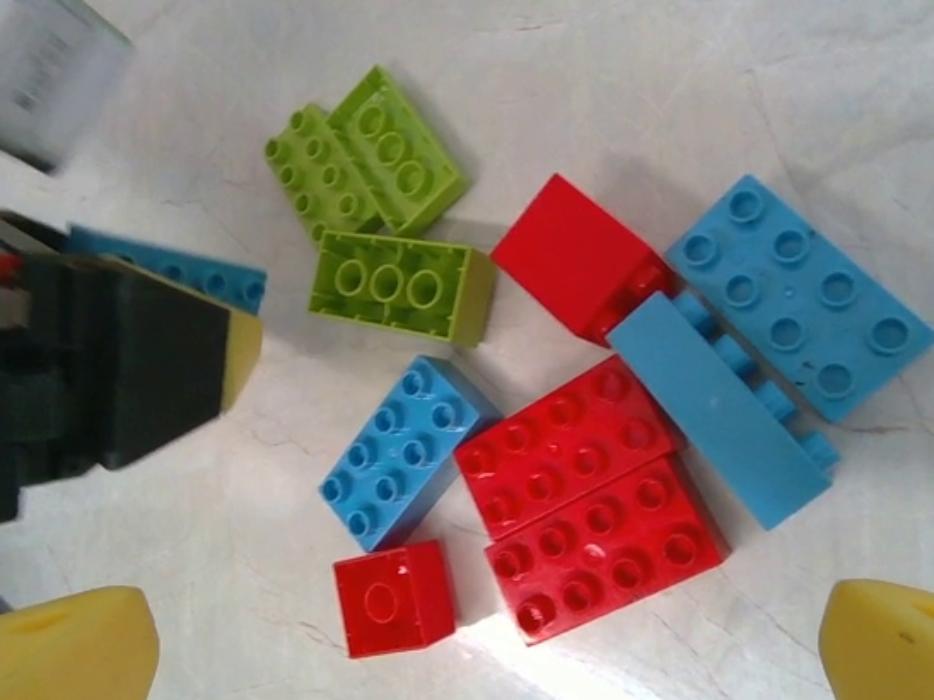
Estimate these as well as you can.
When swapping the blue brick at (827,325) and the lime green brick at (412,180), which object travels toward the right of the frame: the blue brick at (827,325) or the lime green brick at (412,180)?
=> the lime green brick
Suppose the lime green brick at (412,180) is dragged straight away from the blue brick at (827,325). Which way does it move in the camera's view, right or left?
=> left
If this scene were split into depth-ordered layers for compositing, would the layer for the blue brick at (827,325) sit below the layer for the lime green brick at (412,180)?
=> no
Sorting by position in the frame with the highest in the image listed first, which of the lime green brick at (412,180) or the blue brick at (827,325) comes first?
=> the lime green brick
